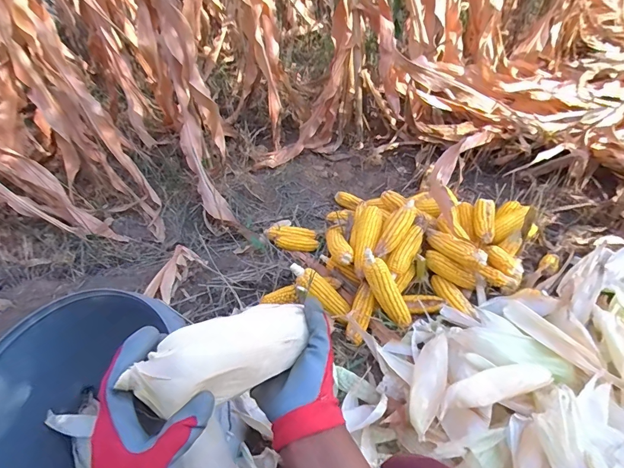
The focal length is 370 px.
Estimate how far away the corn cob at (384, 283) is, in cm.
85.8
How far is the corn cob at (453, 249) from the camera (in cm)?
92.0
